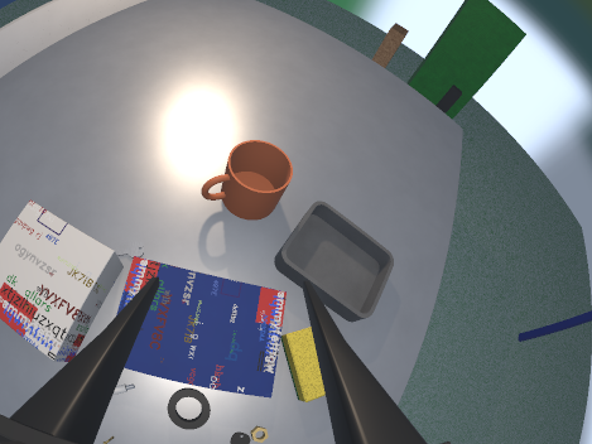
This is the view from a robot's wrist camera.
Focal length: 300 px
Operator: camera to the plug @ (123,389) distance pls
Measure in centimeters.
Robot: Around 27.0 cm.
Operator: Is the sponge @ (303,365) more distant from the camera than 10 cm?
Robot: Yes.
Operator: What's the 3D distance the nut @ (258,429) to the plug @ (123,389), in centimeters?
Robot: Around 17.3 cm.
Operator: Next, the distance between the key @ (131,250) and the spot at (447,148). Measure in centimeters.
Robot: Around 79.9 cm.
Operator: Is the mug @ (255,173) nearer the camera than the nut @ (258,429), or is it the reverse?
Robot: The nut.
Operator: What's the depth of the book @ (206,329) in this frame, in centimeters?
Robot: Around 32.7 cm.
Operator: Depth to the key @ (131,250), please. Measure in centimeters.
Robot: Around 35.6 cm.
